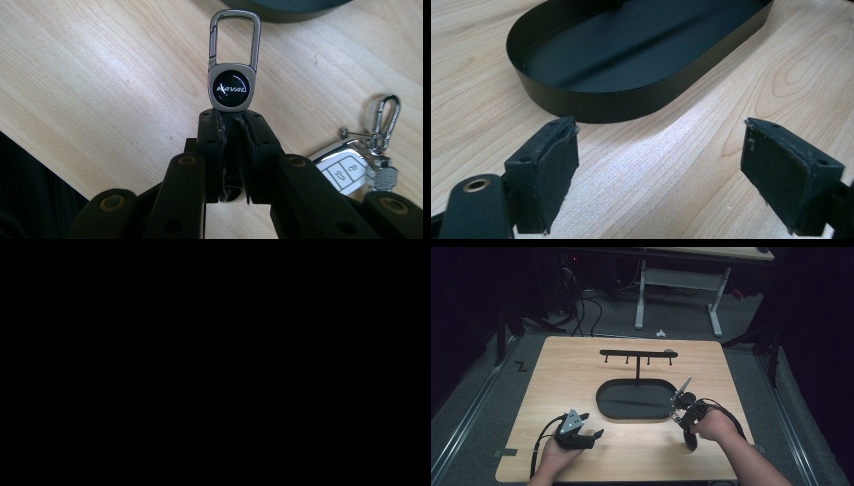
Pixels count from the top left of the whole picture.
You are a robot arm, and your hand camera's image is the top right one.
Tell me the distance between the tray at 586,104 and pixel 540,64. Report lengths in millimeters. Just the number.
85
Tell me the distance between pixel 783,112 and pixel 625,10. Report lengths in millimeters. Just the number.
195
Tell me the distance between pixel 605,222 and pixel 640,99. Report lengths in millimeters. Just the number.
77
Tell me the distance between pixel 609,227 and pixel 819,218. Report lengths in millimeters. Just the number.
92
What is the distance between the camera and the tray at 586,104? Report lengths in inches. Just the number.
6.0
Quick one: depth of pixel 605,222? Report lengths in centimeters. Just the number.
12.5
